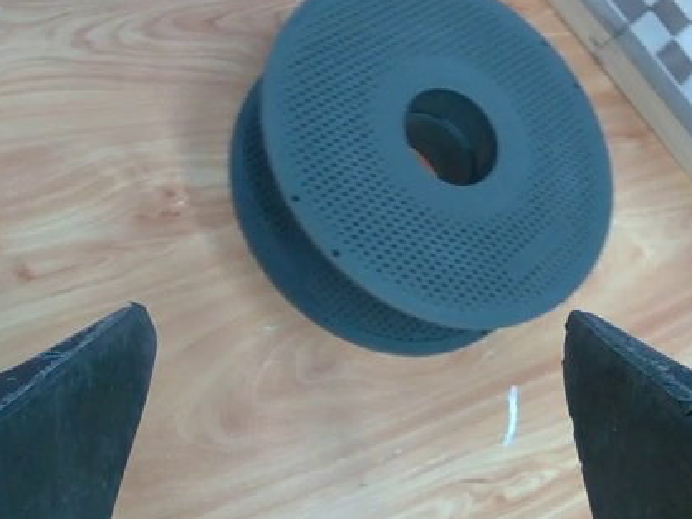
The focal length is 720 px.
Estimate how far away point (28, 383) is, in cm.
9.8
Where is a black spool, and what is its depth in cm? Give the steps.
Location: (424, 178)
Opposite edges: (255, 86), (597, 258)
Size in pixels = sqrt((597 - 255)**2 + (258 - 86)**2) = 383 px
Actual size ~ 19.3 cm
Depth = focal length * actual size / size in pixels = 720 * 19.3 / 383 = 36.3 cm
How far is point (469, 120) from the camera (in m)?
0.38
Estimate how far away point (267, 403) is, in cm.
34.8
